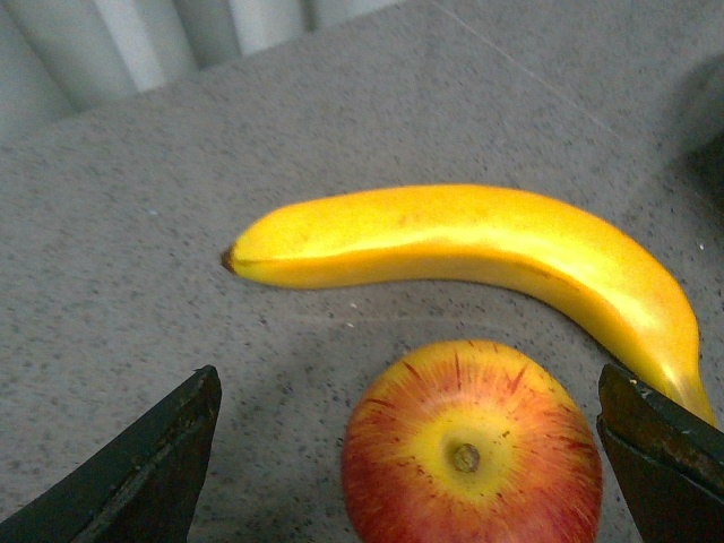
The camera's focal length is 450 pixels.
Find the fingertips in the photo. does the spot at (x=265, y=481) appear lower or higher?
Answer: lower
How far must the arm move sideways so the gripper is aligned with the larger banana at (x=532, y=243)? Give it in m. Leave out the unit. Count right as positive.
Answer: 0.057
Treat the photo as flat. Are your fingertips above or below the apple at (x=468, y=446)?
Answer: above
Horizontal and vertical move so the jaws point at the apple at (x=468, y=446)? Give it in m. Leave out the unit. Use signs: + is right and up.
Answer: 0.017, -0.019
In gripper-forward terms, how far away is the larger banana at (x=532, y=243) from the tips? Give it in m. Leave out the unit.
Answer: 0.079
